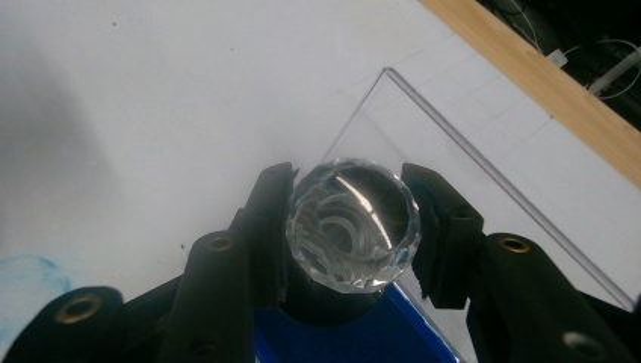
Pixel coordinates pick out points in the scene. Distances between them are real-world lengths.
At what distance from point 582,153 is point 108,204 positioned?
1.182ft

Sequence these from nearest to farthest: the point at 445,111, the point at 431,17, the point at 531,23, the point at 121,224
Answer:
the point at 121,224 < the point at 445,111 < the point at 431,17 < the point at 531,23

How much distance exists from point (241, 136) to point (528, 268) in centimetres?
20.1

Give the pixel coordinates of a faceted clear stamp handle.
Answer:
[351,223]

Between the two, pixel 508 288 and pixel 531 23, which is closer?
pixel 508 288

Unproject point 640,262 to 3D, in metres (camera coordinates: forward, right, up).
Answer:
(0.235, 0.230, -0.058)

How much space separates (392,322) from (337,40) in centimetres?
23.5

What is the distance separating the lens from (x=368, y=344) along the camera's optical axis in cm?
17.0

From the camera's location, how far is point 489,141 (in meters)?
0.265

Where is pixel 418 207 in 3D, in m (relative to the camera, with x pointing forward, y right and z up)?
(0.089, 0.027, -0.007)

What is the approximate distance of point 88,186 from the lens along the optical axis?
20.0 cm

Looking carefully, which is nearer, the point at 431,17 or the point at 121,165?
the point at 121,165

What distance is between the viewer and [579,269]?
22.5 centimetres

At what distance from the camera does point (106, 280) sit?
0.585ft

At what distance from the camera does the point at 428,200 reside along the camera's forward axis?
0.085 meters

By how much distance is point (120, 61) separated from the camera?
0.247 m

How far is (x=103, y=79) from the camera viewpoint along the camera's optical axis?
9.33 inches

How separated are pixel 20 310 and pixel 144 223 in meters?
0.069
